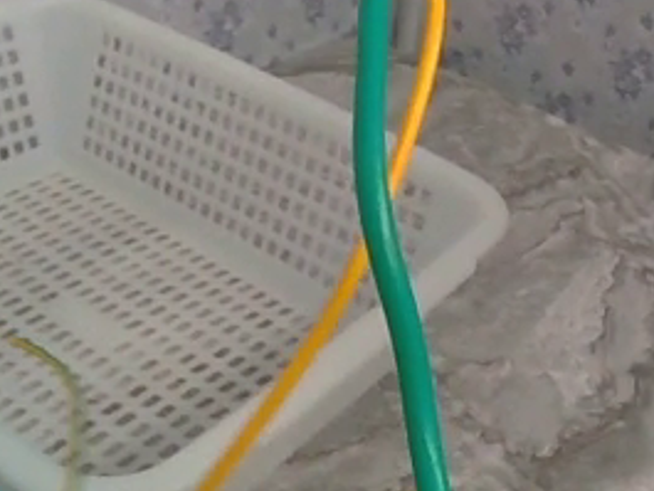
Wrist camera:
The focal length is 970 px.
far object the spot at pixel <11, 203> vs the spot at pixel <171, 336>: The spot at pixel <11, 203>.
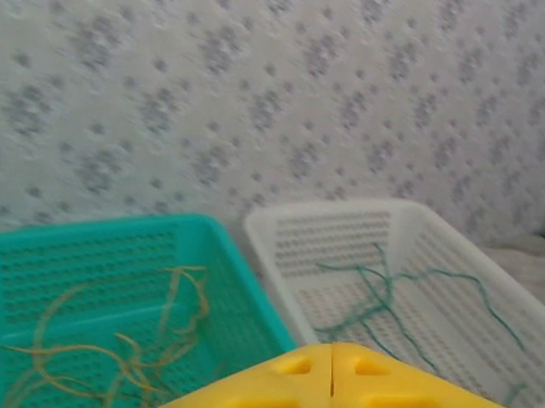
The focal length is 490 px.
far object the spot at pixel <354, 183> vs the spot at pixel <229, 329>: The spot at pixel <354, 183>.
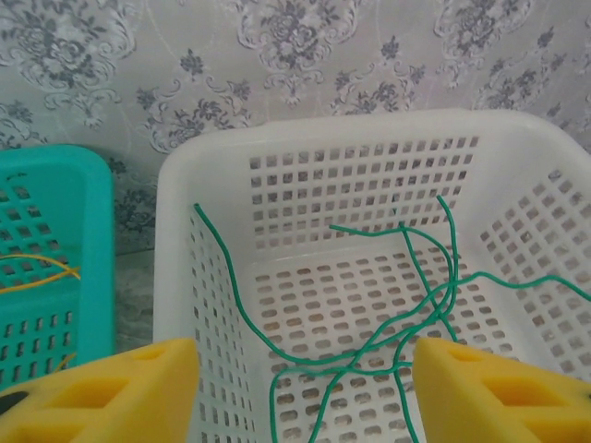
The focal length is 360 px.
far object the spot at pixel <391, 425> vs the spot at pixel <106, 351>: The spot at pixel <391, 425>.
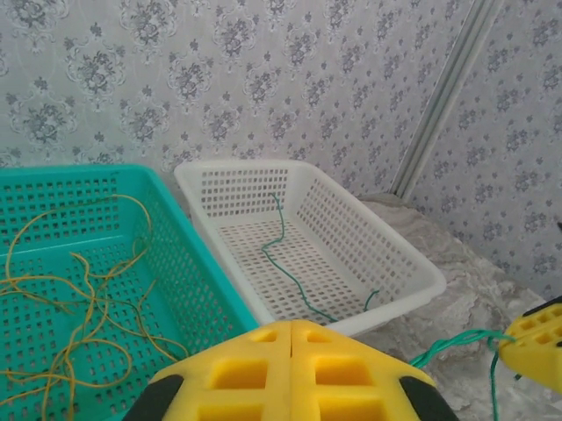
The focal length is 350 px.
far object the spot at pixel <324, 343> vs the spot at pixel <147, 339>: The spot at pixel <147, 339>.
